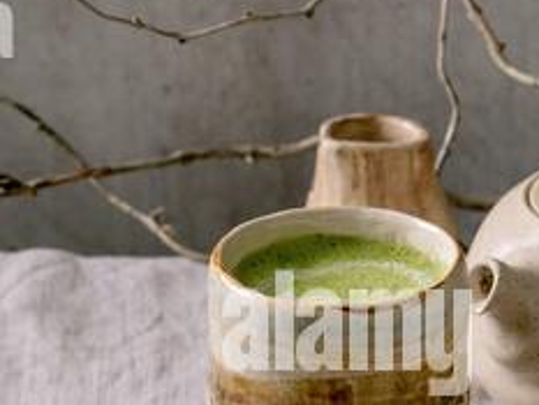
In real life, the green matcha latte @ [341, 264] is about 6.4 centimeters long.
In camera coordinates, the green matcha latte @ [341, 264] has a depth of 88.9 centimeters.
